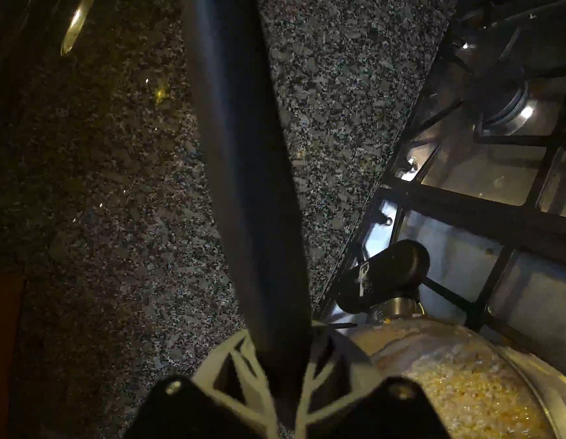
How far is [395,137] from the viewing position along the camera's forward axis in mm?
526

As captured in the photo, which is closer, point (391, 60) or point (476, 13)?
point (476, 13)

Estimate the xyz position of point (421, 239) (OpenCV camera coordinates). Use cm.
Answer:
(15.9, 2.2, 35.7)

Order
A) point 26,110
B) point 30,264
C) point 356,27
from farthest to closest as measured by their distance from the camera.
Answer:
point 356,27 → point 30,264 → point 26,110

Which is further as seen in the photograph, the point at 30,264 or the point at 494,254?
the point at 30,264

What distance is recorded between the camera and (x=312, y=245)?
529 millimetres

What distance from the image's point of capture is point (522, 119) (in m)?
0.301

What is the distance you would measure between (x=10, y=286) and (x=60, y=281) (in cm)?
7.0

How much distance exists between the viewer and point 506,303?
0.868ft

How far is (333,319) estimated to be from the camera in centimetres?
44.8

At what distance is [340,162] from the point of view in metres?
0.512

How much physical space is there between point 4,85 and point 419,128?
0.569m

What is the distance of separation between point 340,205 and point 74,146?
404mm

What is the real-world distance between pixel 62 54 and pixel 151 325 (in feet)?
1.353

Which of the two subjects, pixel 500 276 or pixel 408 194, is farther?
pixel 408 194

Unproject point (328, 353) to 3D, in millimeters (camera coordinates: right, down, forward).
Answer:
(14, 42, 97)

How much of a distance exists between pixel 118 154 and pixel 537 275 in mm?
503

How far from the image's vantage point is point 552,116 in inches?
9.81

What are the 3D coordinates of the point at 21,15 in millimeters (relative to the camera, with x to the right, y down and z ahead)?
(-346, -274, 347)

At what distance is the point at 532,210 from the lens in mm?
234

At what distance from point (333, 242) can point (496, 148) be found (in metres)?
0.291

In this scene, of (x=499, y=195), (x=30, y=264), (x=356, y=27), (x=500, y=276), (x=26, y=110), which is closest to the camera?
(x=500, y=276)

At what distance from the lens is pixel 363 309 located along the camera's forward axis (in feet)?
0.731
